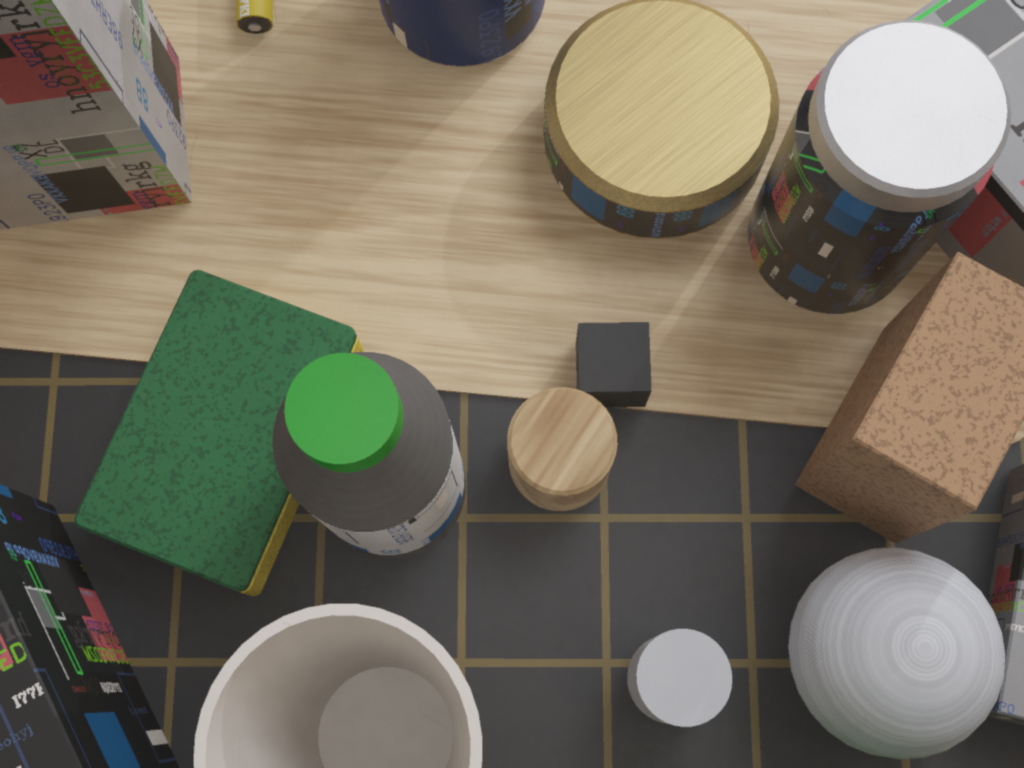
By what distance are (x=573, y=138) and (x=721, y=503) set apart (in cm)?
14.1

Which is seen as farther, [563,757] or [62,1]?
[563,757]

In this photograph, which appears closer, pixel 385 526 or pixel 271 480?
pixel 385 526

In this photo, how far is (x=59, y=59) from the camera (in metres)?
0.37

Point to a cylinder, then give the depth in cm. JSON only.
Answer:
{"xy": [680, 678], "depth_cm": 39.8}

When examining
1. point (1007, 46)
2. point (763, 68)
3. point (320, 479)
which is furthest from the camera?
point (763, 68)

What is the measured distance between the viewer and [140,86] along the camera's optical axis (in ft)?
1.40

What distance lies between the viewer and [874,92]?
1.195 feet

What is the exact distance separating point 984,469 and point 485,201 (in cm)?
20.9

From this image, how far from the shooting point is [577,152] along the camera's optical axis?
0.45m

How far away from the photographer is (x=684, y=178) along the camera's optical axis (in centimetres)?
44.2

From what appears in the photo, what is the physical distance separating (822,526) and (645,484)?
0.213ft

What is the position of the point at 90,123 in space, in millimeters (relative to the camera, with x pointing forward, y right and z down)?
(409, -137, -85)

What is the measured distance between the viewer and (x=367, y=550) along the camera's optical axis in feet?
1.40

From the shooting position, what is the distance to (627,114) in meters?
0.45

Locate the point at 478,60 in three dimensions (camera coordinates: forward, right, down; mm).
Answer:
(485, -13, -125)

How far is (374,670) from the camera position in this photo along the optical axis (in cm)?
43.6

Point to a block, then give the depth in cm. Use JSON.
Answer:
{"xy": [614, 362], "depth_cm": 43.7}

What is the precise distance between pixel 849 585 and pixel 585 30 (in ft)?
0.71
